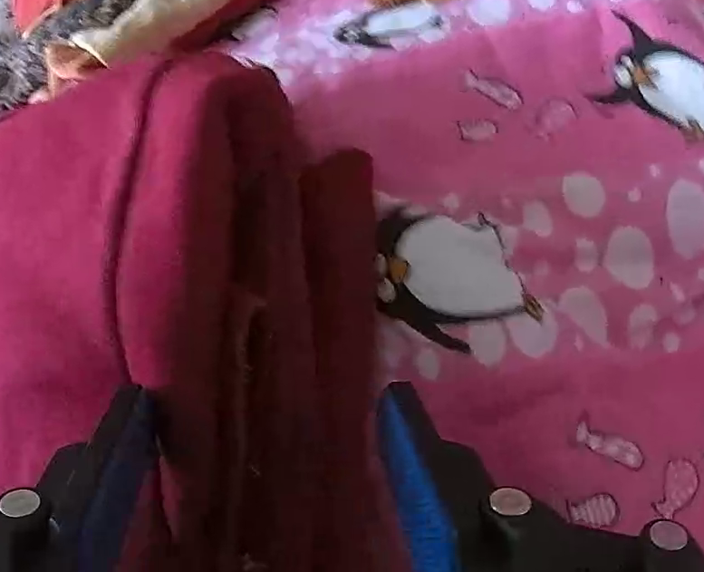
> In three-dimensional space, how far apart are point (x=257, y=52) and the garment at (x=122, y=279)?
Best guess: 6.9 inches.
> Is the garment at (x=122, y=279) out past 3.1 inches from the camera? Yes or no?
Yes.
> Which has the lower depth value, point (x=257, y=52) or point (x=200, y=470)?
point (x=200, y=470)
